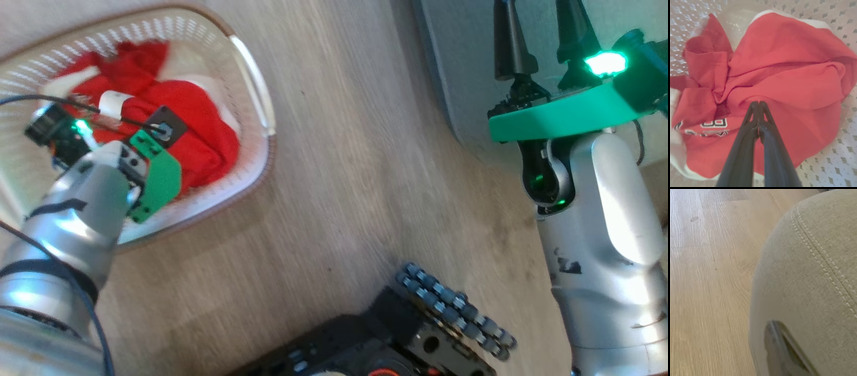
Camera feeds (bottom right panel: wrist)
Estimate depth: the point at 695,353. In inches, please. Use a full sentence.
The distance between the lens and the point at 695,353 is 23.8 inches.
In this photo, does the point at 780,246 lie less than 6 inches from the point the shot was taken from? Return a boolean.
False
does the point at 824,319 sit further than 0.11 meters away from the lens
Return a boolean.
True
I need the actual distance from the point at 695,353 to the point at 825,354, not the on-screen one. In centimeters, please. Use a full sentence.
The point at 825,354 lies at a distance from the point at 695,353 of about 42.1 centimeters.
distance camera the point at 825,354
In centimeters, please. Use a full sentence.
Seen from the camera, the point at 825,354 lies at a depth of 23.5 centimeters.
